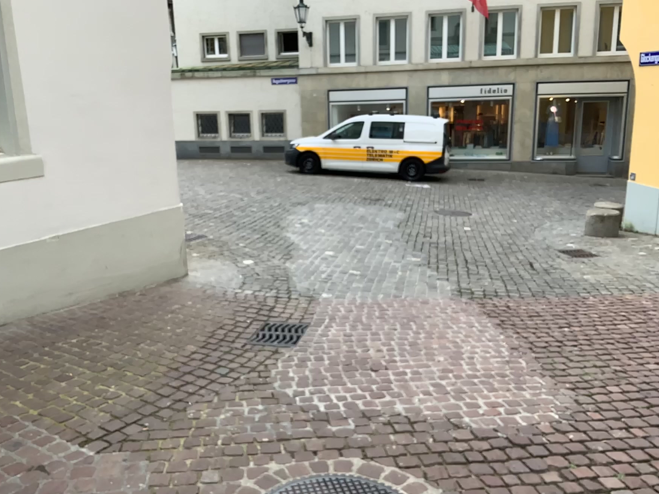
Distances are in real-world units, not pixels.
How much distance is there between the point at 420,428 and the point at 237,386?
3.84 feet

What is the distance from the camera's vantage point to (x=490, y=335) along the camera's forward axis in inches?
190

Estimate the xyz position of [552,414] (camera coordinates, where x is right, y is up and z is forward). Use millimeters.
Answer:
(1252, -942, 3435)

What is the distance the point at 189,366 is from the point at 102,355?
2.15 ft

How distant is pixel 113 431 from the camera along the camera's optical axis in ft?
10.3

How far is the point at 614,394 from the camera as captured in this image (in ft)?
12.2

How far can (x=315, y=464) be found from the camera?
2.85 metres

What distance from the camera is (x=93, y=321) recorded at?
16.0 feet

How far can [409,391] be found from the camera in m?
3.72

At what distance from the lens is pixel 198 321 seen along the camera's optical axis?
4.96 metres

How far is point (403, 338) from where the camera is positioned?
4.69m

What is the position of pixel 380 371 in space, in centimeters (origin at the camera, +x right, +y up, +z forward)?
(34, -83, 401)

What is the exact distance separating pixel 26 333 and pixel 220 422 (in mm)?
2203

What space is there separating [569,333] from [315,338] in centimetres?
206

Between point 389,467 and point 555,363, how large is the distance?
192cm

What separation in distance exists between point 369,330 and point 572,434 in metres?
1.95

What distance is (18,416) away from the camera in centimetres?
323

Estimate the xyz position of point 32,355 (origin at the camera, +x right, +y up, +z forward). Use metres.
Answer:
(-2.04, -0.75, 4.10)
